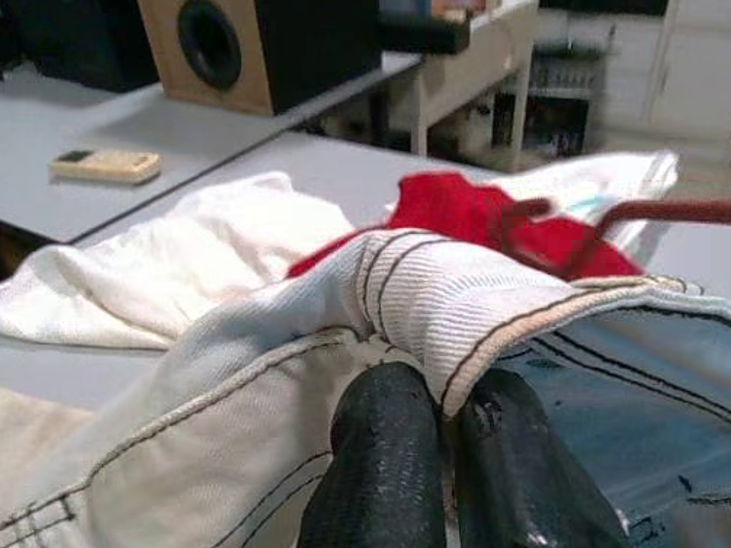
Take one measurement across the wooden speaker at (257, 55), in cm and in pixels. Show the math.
Real span ≈ 32.3 cm
Edge pixels: (154, 55), (380, 55)
Span in pixels = 380 - 154 = 226 px
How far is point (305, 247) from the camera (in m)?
0.460
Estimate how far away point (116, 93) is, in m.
0.864
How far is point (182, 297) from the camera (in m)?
0.438
